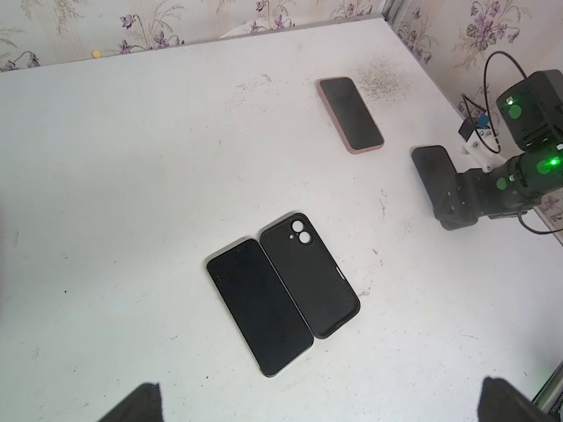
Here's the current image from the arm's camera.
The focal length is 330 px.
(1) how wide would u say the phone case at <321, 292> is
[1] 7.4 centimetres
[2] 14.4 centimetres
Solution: [1]
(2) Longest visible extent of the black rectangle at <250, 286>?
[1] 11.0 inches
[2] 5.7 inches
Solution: [2]
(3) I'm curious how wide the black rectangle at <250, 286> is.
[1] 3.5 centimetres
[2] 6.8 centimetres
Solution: [2]
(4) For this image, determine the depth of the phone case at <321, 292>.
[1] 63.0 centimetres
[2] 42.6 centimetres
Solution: [2]
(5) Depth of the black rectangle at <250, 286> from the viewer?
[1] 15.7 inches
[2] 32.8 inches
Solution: [1]
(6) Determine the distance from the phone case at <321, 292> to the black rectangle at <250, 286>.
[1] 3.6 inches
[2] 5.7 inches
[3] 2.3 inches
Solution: [1]
